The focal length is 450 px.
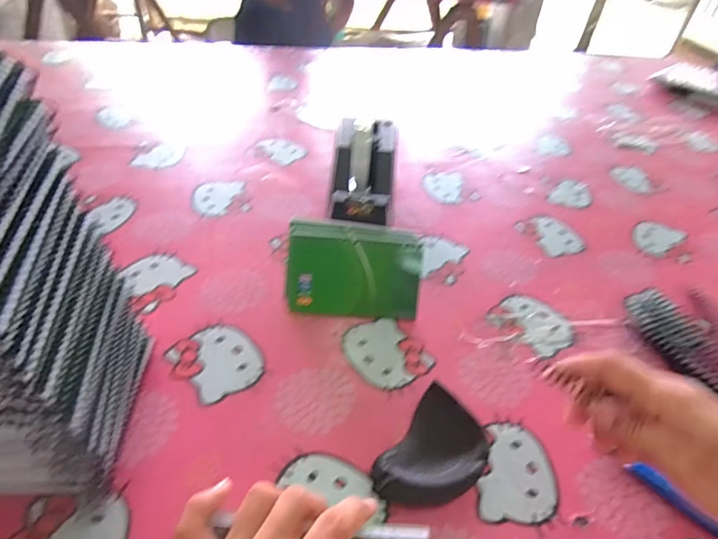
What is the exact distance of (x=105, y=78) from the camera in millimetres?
864

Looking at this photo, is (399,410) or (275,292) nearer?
(399,410)

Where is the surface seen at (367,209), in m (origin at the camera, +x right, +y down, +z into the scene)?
(0.009, -0.060, 0.450)

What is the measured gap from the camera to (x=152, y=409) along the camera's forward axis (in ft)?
1.209

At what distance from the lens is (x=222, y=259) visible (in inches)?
19.89

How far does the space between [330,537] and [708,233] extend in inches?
26.04

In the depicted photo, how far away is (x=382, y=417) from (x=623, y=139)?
73.7 cm

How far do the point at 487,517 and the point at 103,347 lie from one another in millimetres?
307

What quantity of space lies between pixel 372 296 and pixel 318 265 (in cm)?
6.3

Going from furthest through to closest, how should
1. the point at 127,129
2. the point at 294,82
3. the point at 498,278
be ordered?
the point at 294,82
the point at 127,129
the point at 498,278

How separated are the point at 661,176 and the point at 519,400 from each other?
21.82 inches

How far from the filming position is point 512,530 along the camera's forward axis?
1.072 feet

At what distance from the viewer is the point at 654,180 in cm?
72.1

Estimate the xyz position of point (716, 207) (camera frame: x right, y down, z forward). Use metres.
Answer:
(0.538, -0.093, 0.671)

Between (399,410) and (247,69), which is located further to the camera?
(247,69)

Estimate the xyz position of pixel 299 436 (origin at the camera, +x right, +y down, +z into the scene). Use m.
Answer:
(-0.048, 0.135, 0.362)

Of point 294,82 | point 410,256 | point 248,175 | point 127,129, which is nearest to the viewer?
point 410,256

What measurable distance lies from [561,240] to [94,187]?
1.985 feet

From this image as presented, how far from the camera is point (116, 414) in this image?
0.331 meters

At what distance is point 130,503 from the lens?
1.037 feet

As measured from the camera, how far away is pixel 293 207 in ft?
1.909

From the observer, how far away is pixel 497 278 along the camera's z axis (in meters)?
0.515

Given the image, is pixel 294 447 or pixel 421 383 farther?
pixel 421 383
